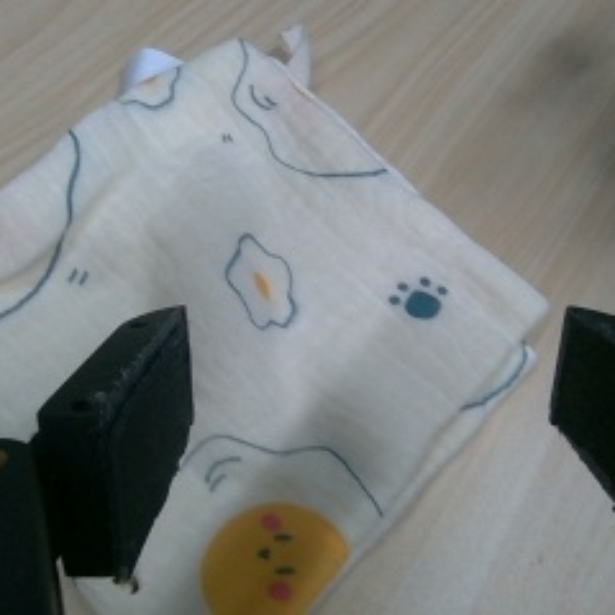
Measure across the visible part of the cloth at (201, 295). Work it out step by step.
Real size ≈ 14.8 cm
Endpoints: (76, 127), (379, 534)
Apparent size = √((379 - 76)² + (534 - 127)²) = 507 px
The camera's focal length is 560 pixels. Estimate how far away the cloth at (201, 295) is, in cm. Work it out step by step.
Depth = focal length · real size / apparent size = 560 · 14.8 / 507 = 16.3 cm
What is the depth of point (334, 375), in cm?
16.5
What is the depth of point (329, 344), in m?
0.17
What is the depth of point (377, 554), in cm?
15.3
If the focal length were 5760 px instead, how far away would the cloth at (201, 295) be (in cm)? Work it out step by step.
Depth = focal length · real size / apparent size = 5760 · 14.8 / 507 = 168.1 cm
